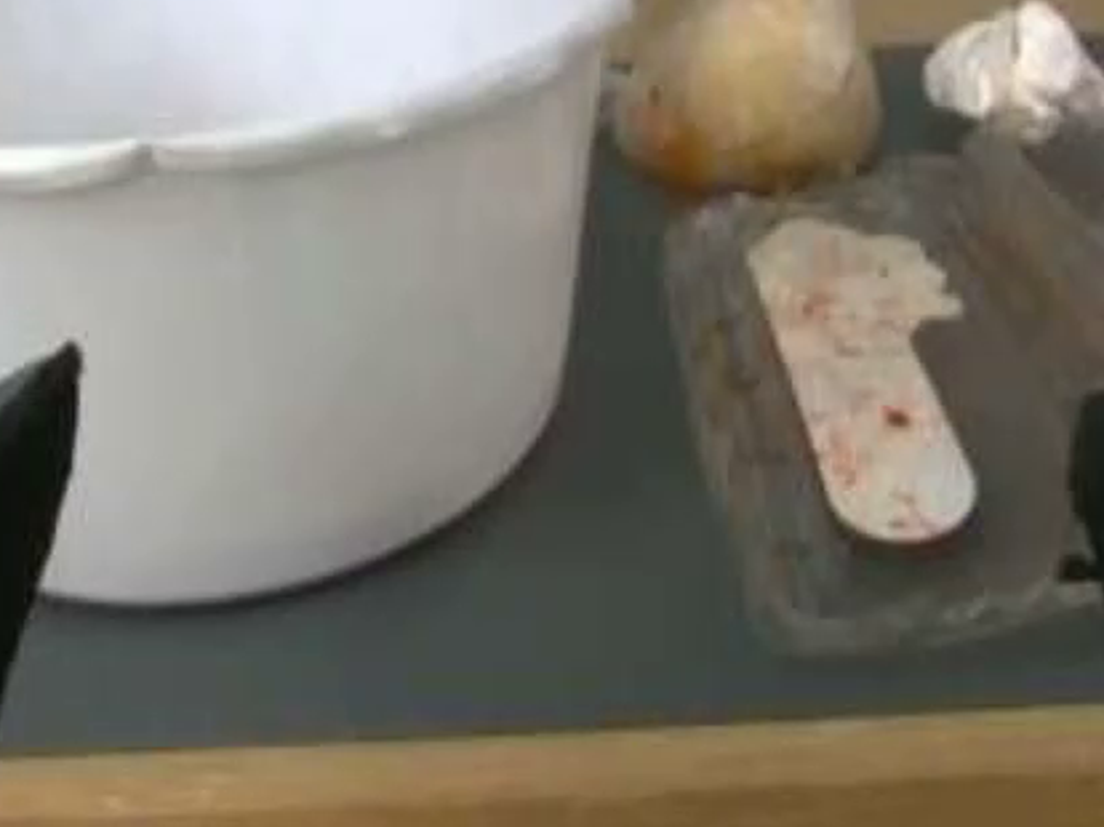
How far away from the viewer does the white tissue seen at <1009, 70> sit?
48.8 centimeters
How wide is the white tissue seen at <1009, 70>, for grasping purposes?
5.9 centimeters
